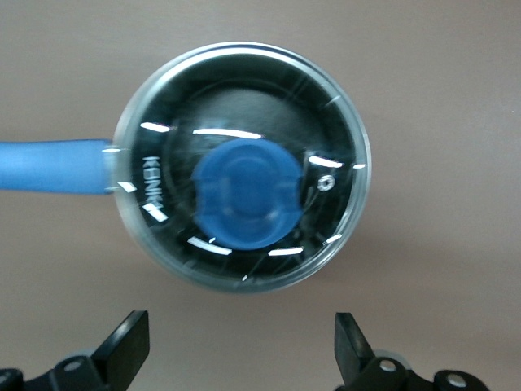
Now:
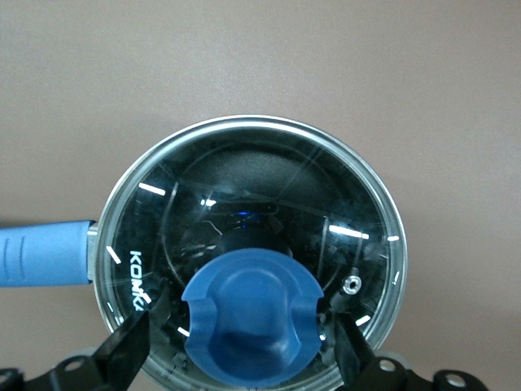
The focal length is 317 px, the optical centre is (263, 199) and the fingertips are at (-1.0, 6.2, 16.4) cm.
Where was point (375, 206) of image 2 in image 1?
[348, 133]
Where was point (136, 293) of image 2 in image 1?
[149, 193]
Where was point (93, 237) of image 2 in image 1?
[109, 153]
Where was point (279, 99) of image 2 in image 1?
[265, 40]
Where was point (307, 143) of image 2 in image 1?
[292, 75]
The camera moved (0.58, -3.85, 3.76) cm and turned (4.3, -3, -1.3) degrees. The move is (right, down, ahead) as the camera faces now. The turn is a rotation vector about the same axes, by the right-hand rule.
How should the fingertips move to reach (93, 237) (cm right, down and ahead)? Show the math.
In image 1: (109, 153)
Lens distortion: small
Without the rotation = (109, 153) rotated by (-4.3, 3, 1.3) degrees = (131, 175)
Disparity in y = 175 - 237 = -62 px
Pixels from centre = 175 - 199 = -24 px
Depth = (focal length * move down - pixels from centre * move ahead) / disparity = (317 * (-3.85) - (-24) * 3.76) / (-62) = (-1220.45 - (-90.24)) / (-62) = -1130.21 / (-62) = 18.2 cm
Right of the camera = (x - centre x) * depth / focal length = (93 - 263) * 18.2 / 317 = -9.8 cm
Down from the camera = (y - centre y) * depth / focal length = (237 - 199) * 18.2 / 317 = 2.2 cm
Offset = (right, down, depth) - fingertips = (-9.8, 2.2, 18.2) - (-1.0, 6.2, 16.4) = (-8.8, -4.0, 1.8) cm
Between the fingers? no
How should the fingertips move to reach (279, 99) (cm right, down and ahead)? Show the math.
In image 1: (265, 40)
Lens distortion: small
Without the rotation = (265, 40) rotated by (-4.3, 3, 1.3) degrees = (285, 69)
Disparity in y = 69 - 99 = -30 px
Pixels from centre = 69 - 199 = -130 px
Depth = (focal length * move down - pixels from centre * move ahead) / disparity = (317 * (-3.85) - (-130) * 3.76) / (-30) = (-1220.45 - (-488.8)) / (-30) = -731.65 / (-30) = 24.4 cm
Right of the camera = (x - centre x) * depth / focal length = (279 - 263) * 24.4 / 317 = 1.2 cm
Down from the camera = (y - centre y) * depth / focal length = (99 - 199) * 24.4 / 317 = -7.7 cm
Offset = (right, down, depth) - fingertips = (1.2, -7.7, 24.4) - (-1.0, 6.2, 16.4) = (2.2, -13.9, 8.0) cm
Between the fingers? no
